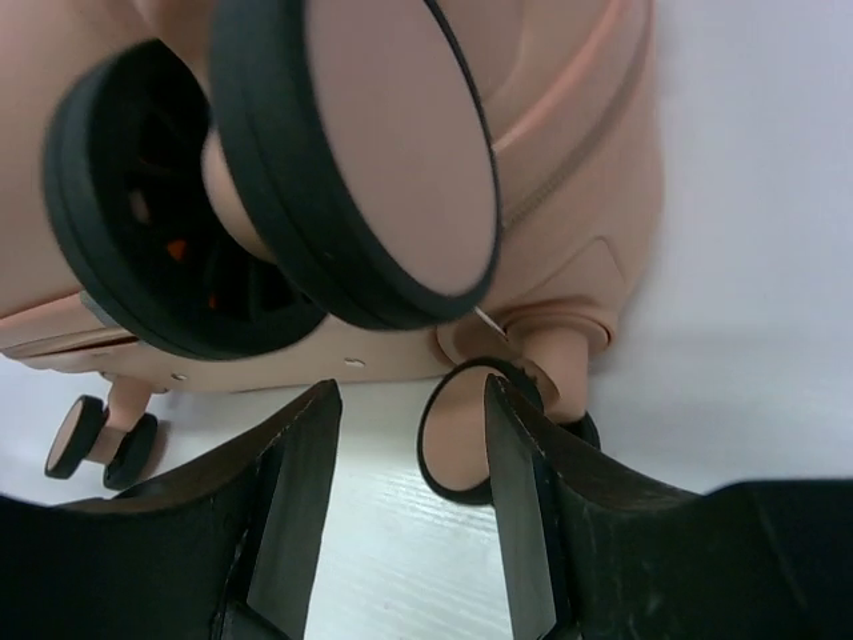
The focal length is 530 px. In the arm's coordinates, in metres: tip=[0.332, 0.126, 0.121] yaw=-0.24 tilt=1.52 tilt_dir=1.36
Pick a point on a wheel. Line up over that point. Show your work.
Wheel: pixel (84, 420)
Where the gripper would land: (535, 493)
Offset right in the image: about -0.273 m
Offset up in the image: about 0.078 m
Image right, in the arm's axes = (cos(yaw), sin(yaw)) = (cos(-0.24), sin(-0.24)) = (0.971, -0.238)
Image up, in the arm's axes = (-sin(yaw), cos(yaw)) = (0.238, 0.971)
Move = offset right * image right + offset up * image up = -0.273 * (0.971, -0.238) + 0.078 * (0.238, 0.971) = (-0.247, 0.141) m
New position = tip + move = (0.332, 0.126) + (-0.247, 0.141) = (0.085, 0.267) m
Length of the move = sqrt((-0.247)^2 + 0.141^2) = 0.284 m
Lined up before the move (within 0.02 m)? 0.284 >= 0.02, so no
